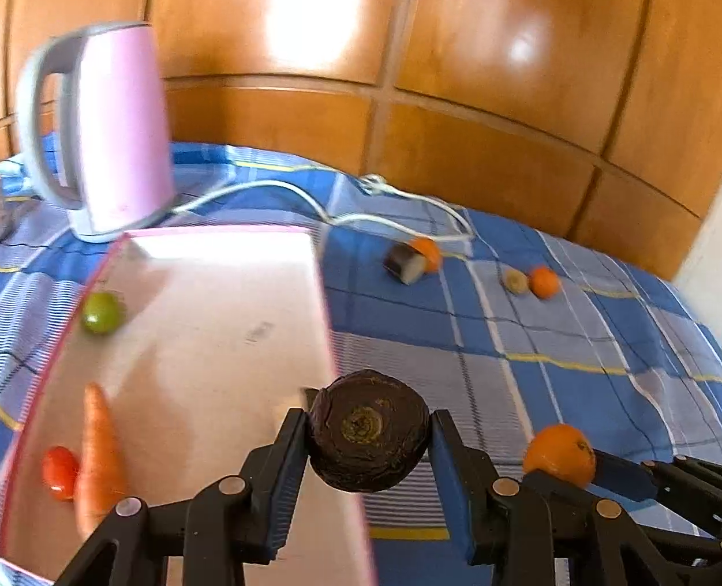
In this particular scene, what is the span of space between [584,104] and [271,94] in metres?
0.48

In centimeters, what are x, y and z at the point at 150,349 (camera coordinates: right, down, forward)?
(-14.8, 3.6, 21.6)

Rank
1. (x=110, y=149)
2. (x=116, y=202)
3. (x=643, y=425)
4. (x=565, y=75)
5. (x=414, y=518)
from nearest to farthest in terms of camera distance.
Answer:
(x=414, y=518) < (x=643, y=425) < (x=110, y=149) < (x=116, y=202) < (x=565, y=75)

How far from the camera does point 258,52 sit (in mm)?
404

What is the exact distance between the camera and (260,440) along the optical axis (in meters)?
0.18

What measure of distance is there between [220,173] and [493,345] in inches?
17.22

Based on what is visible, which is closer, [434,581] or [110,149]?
[434,581]

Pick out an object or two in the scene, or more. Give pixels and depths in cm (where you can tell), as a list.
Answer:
- pink board [209, 338]: 23.4 cm
- dark beet [369, 431]: 10.4 cm
- green fruit [102, 312]: 20.4 cm
- carrot [99, 459]: 12.5 cm
- small red tomato [60, 465]

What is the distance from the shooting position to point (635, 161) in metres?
0.47

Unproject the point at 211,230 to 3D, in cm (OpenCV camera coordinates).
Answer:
(-13.7, -6.0, 30.4)

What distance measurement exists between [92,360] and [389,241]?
302mm

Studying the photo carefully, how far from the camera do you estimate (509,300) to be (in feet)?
1.18

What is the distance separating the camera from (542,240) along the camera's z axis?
498 mm

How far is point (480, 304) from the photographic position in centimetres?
34.0

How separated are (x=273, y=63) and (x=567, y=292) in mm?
500

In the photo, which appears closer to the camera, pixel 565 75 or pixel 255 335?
pixel 255 335

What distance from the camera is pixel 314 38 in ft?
1.30

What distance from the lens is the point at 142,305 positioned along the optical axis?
0.25 metres
